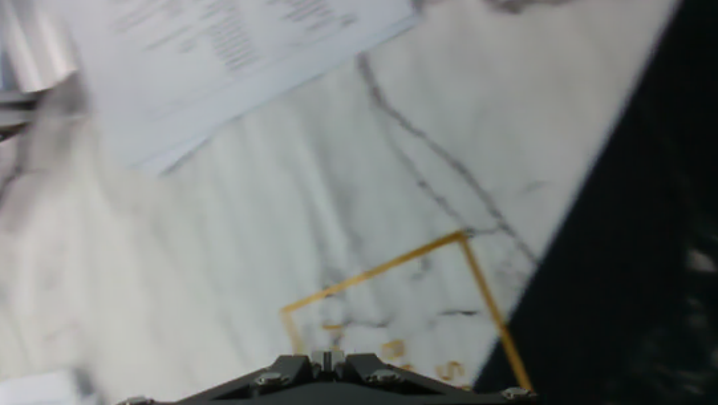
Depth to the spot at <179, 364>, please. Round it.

56 centimetres.

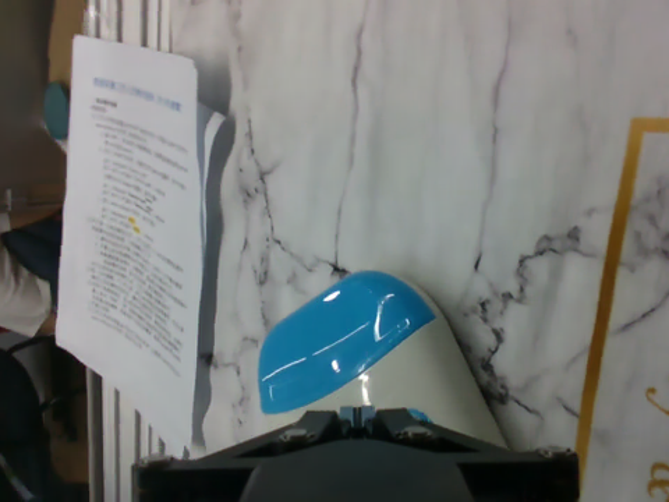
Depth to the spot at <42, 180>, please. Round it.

187 centimetres.

